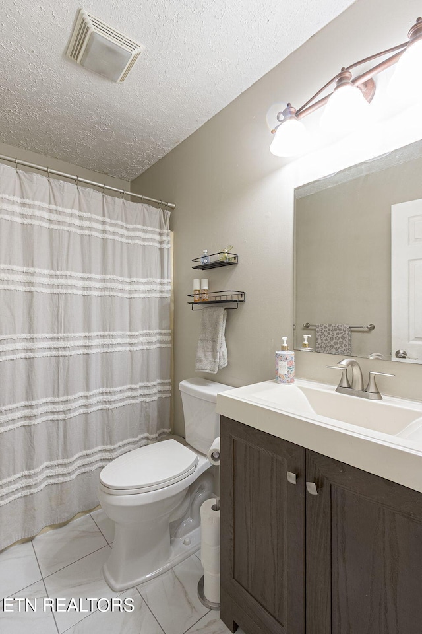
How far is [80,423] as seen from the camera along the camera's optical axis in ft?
5.86

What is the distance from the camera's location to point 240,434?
104cm

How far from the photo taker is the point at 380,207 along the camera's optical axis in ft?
3.59

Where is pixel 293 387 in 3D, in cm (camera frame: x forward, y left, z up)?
(123, -33, -29)

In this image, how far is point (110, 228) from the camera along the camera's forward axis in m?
1.89

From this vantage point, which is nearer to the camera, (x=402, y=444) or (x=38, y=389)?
(x=402, y=444)

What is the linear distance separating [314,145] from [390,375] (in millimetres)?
964

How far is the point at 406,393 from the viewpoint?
1.02 m

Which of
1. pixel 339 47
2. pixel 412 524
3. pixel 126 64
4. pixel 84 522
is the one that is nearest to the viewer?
pixel 412 524

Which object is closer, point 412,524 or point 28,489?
point 412,524

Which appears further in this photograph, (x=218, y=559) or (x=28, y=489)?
(x=28, y=489)

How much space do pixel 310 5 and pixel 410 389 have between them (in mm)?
1471

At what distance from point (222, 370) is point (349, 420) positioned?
2.67 feet

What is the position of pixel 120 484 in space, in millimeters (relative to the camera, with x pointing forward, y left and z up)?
(1276, 381, -702)

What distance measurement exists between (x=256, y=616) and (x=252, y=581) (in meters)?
0.10

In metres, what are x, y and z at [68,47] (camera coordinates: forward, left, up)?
(1.35, 0.64, 1.20)

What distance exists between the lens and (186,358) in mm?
2051

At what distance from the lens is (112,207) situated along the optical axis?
190 cm

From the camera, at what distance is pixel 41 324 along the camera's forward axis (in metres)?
1.63

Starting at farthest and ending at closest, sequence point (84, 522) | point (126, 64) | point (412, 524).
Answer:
1. point (84, 522)
2. point (126, 64)
3. point (412, 524)

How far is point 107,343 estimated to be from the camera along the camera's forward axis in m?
1.88

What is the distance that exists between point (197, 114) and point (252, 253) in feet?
3.09

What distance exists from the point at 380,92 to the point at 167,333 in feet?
5.51
